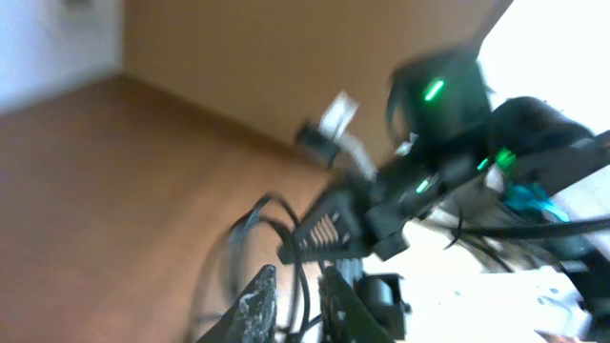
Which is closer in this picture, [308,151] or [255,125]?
[308,151]

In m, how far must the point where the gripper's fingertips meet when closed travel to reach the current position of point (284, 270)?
0.51

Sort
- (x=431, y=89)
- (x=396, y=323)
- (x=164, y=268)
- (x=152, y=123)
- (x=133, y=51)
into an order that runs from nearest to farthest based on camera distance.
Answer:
(x=431, y=89) < (x=396, y=323) < (x=164, y=268) < (x=152, y=123) < (x=133, y=51)

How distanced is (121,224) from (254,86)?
1.663 feet

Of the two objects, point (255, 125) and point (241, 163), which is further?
point (255, 125)

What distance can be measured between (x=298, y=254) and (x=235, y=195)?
0.43 m

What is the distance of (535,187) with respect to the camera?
25.3cm

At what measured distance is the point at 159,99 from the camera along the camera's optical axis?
870mm

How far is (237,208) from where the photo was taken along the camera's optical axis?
65.6cm

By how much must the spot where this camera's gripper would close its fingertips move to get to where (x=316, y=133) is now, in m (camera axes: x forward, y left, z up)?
(0.169, -0.010, 0.066)

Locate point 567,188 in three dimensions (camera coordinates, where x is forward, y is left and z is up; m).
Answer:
(0.249, -0.213, -0.013)

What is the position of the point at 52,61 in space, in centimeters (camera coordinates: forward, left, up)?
(68.6, 56.6, 24.8)

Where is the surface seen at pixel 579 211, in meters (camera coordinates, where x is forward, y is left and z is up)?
(0.262, -0.234, -0.033)

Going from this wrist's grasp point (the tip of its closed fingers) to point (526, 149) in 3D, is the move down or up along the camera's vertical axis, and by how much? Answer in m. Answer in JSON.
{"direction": "up", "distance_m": 0.052}

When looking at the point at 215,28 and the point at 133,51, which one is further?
the point at 133,51

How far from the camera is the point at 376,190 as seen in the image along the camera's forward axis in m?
0.25

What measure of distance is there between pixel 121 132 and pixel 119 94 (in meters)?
0.18

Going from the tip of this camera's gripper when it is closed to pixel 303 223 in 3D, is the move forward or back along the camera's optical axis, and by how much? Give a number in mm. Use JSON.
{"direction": "forward", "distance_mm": 178}

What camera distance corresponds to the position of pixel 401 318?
1.245 feet

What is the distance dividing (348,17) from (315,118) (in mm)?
275

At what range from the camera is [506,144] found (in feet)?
0.80

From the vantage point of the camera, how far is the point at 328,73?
808mm

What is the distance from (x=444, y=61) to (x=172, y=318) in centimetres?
46.2

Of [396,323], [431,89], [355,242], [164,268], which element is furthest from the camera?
[164,268]

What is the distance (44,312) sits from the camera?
38.4 cm

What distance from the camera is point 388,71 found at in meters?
0.78

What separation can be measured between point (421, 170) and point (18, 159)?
26.14 inches
